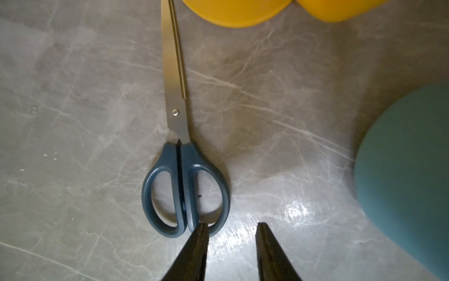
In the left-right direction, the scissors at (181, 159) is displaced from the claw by 3.6 cm to the left.
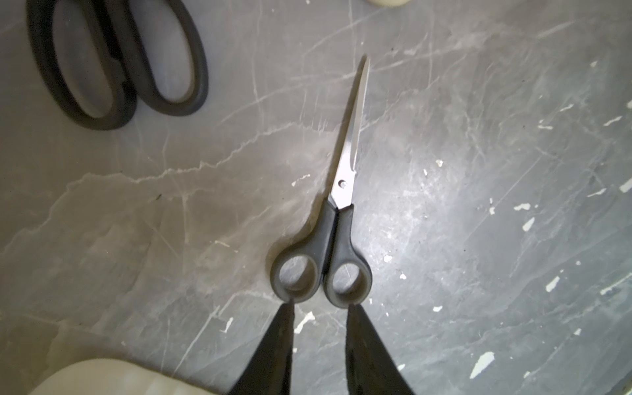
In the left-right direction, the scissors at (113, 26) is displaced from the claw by 9.0 cm to the left.
